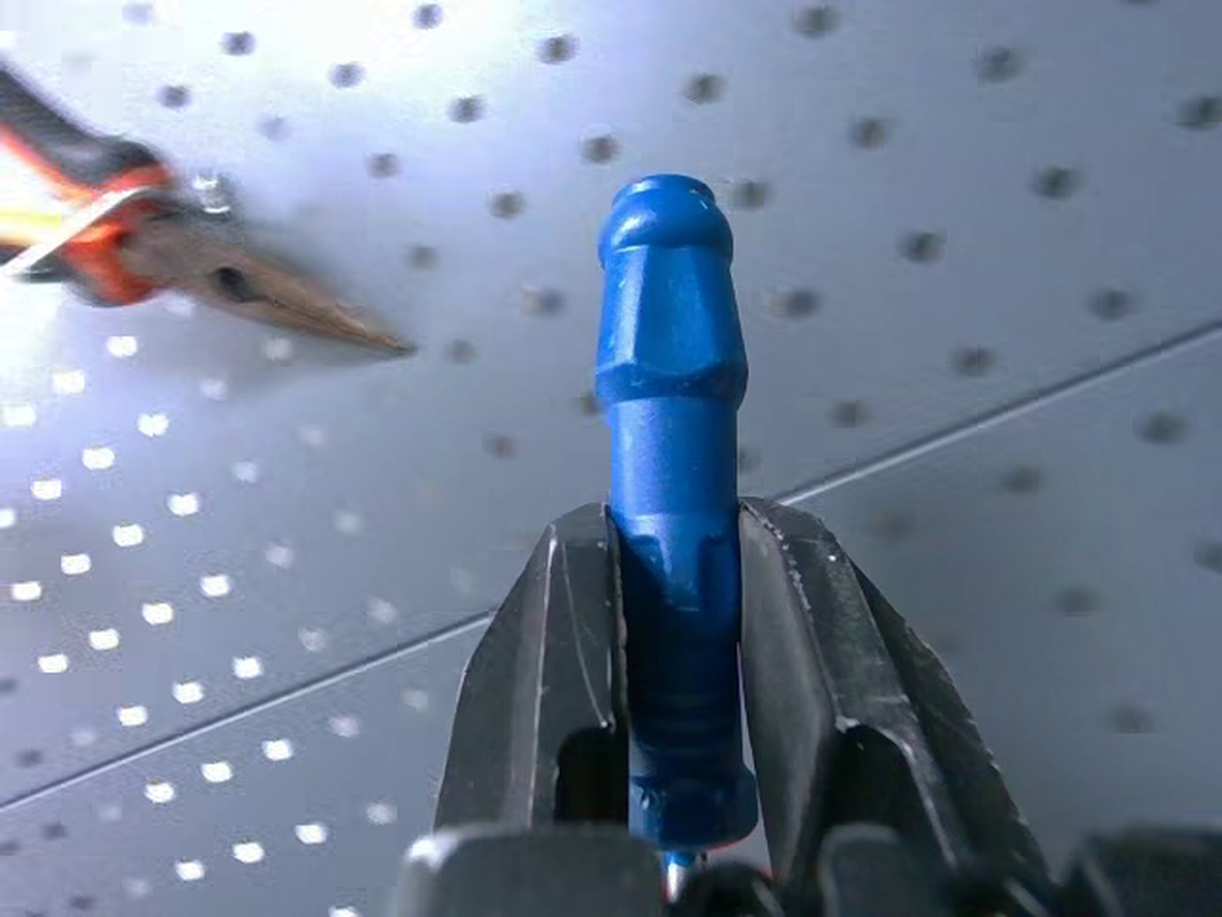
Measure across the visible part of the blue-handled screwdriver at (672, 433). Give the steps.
Actual span ≈ 8.2 cm
Edges: (668, 174), (680, 847)
Span in pixels = √((680 - 668)² + (847 - 174)²) = 673 px
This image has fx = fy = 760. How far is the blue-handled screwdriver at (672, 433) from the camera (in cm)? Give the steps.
Depth = focal length · actual span / span in pixels = 760 · 8.2 / 673 = 9.3 cm
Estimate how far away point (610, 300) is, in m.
0.095
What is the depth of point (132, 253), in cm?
15.8
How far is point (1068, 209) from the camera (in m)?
0.137
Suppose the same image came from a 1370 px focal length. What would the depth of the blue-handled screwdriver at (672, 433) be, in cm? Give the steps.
Depth = focal length · actual span / span in pixels = 1370 · 8.2 / 673 = 16.7 cm
